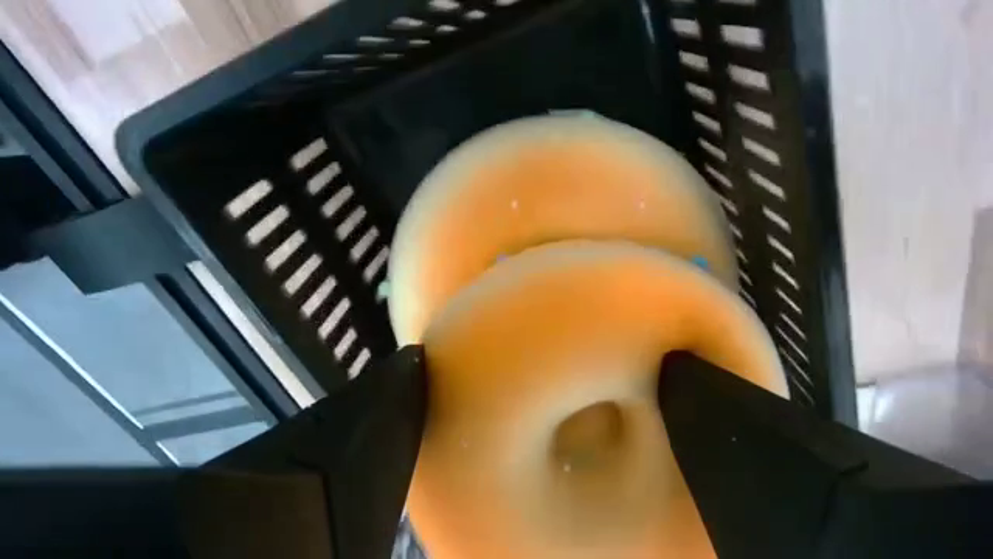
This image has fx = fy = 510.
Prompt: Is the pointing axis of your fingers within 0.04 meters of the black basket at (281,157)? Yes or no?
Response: no

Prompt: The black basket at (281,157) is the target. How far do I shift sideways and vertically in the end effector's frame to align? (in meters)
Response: left 0.061, up 0.042

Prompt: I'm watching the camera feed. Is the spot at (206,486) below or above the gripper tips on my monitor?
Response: below

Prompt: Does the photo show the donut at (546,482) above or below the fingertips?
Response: below

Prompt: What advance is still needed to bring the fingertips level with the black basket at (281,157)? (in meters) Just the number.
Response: 0.024

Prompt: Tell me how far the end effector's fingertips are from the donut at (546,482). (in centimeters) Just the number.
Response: 2.3

